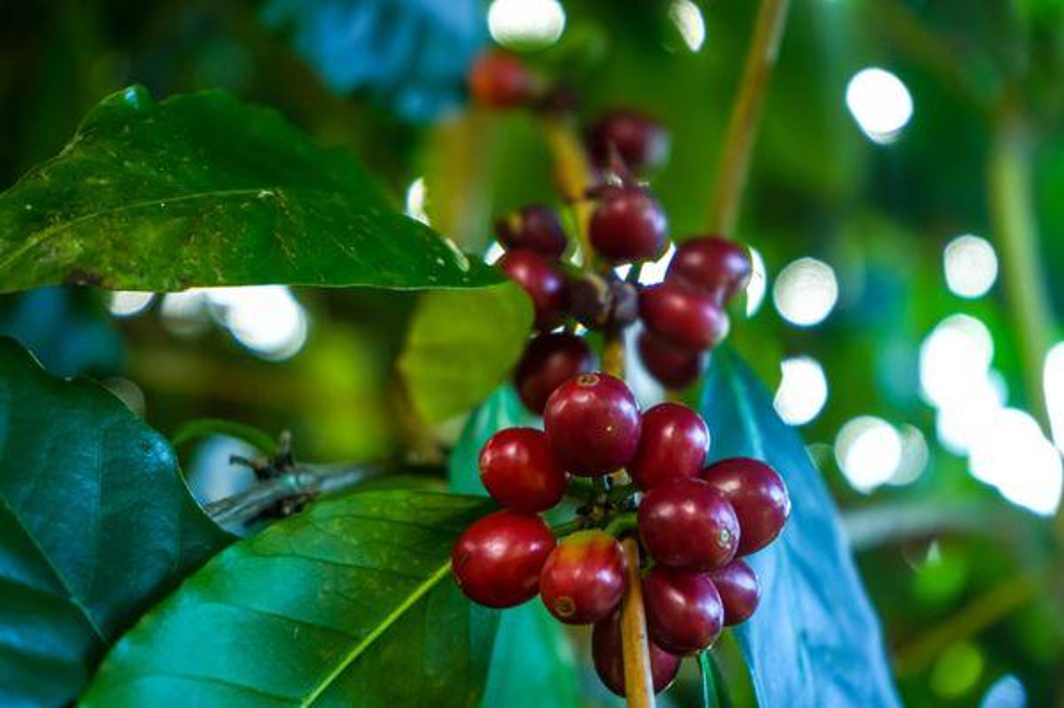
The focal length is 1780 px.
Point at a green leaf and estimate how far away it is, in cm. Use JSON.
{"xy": [463, 346], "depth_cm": 31.3}
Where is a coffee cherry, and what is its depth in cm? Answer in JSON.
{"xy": [593, 424], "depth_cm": 23.5}
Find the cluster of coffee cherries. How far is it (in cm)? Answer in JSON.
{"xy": [644, 508], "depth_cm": 23.4}
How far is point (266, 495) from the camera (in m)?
0.270
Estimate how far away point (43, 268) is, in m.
0.223
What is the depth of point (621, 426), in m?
0.236
